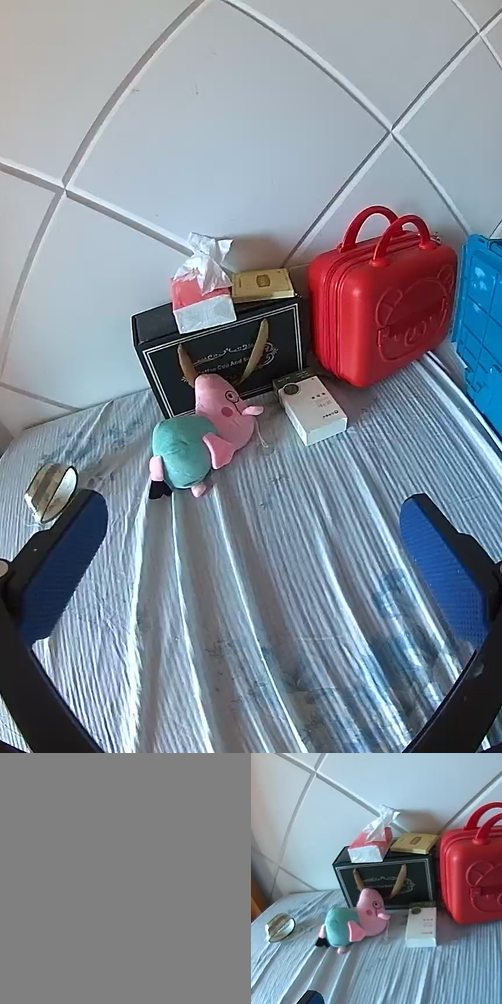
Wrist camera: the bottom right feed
Taking 140 cm as the threshold, is the white box located at x=421, y=926 beyond it from the camera? Answer yes or no.
no

Which one is closer to the lens, point x=299, y=820 or the red case located at x=485, y=876, in this image?
Closer: the red case located at x=485, y=876

closer one? the teal outfit located at x=338, y=926 / point x=480, y=814
It's point x=480, y=814.

I wonder if point x=472, y=866 is further away from the camera than the black gift bag located at x=385, y=880. Answer yes or no.
no

Which one is farther, camera-wise: point x=469, y=871 or point x=469, y=922?
Point x=469, y=922 is the farther one.

How far from the camera would you say point x=458, y=932 is?
It's 57.8 cm away.

